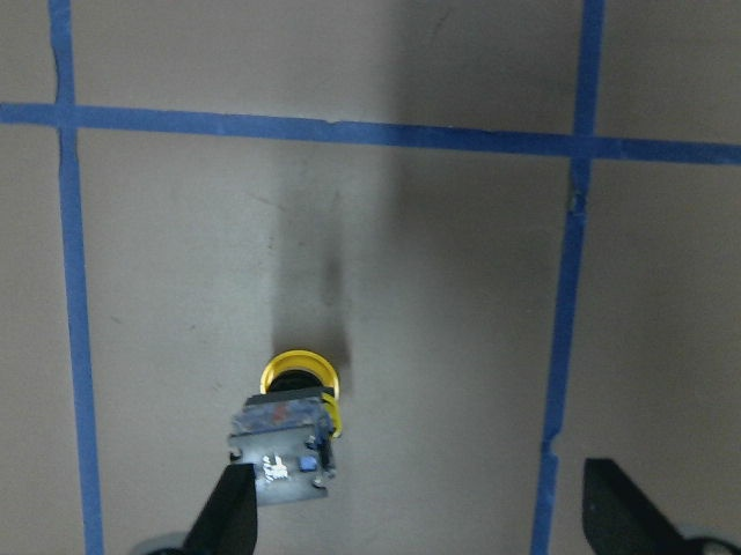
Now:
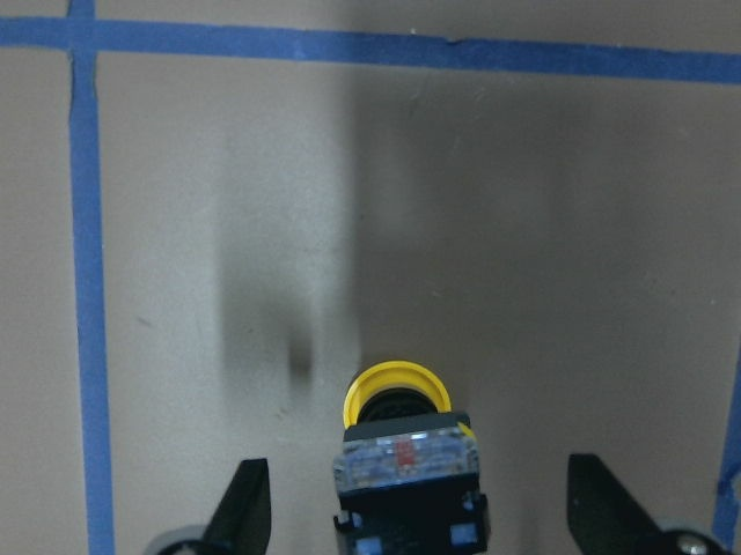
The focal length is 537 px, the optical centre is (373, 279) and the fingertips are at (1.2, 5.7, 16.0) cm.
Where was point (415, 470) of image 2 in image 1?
[280, 423]
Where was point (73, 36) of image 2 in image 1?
[59, 117]
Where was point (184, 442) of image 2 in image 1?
[148, 406]
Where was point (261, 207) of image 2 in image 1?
[197, 239]
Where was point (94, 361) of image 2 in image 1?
[81, 347]
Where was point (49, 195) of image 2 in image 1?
[45, 229]
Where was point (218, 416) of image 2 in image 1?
[171, 388]
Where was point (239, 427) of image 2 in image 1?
[186, 396]
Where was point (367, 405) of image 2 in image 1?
[273, 381]
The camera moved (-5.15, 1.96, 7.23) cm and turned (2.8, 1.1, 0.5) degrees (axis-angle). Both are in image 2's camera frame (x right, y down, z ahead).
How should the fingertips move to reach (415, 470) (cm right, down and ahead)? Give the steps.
Match in image 1: (280, 423)
Lens distortion: small
Without the rotation = (280, 423) rotated by (-2.8, -1.1, -0.5) degrees = (269, 453)
Disparity in x = 269 - 415 = -146 px
Pixels from centre = 269 - 373 = -104 px
Depth = (focal length · move right - pixels from centre · move ahead) / disparity = (537 · (-5.15) - (-104) · 7.23) / (-146) = (-2765.55 - (-751.92)) / (-146) = -2013.63 / (-146) = 13.8 cm
Right of the camera = (x - centre x) · depth / focal length = (415 - 373) · 13.8 / 537 = 1.1 cm
Down from the camera = (y - centre y) · depth / focal length = (470 - 279) · 13.8 / 537 = 4.9 cm
From the fingertips = (right, down, depth) - fingertips = (1.1, 4.9, 13.8) - (1.2, 5.7, 16.0) = (-0.1, -0.8, -2.2) cm
Between the fingers? maybe
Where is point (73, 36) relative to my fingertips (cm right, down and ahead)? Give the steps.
Match in image 1: (59, 117)
Lens distortion: small
Without the rotation = (59, 117) rotated by (-2.8, -1.1, -0.5) degrees = (48, 146)
Disparity in y = 146 - 36 = 110 px
Pixels from centre = 146 - 279 = -133 px
Depth = (focal length · move down - pixels from centre · move ahead) / disparity = (537 · 1.96 - (-133) · 7.23) / 110 = (1052.52 - (-961.59)) / 110 = 2014.11 / 110 = 18.3 cm
Right of the camera = (x - centre x) · depth / focal length = (73 - 373) · 18.3 / 537 = -10.2 cm
Down from the camera = (y - centre y) · depth / focal length = (36 - 279) · 18.3 / 537 = -8.3 cm
From the fingertips = (right, down, depth) - fingertips = (-10.2, -8.3, 18.3) - (1.2, 5.7, 16.0) = (-11.4, -14.0, 2.3) cm
Between the fingers? no
